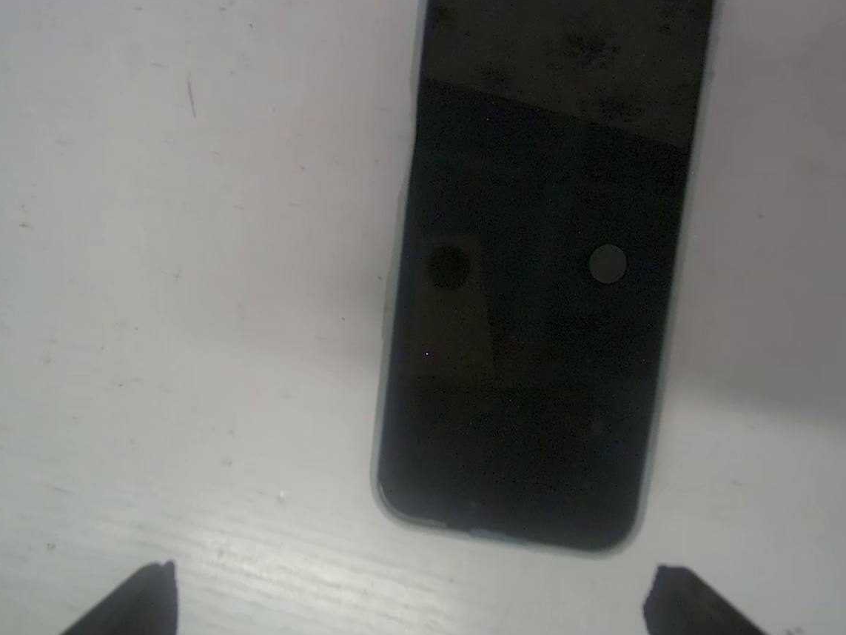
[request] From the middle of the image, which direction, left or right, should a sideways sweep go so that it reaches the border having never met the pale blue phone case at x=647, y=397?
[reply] left
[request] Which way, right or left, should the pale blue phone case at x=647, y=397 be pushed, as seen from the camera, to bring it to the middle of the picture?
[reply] left
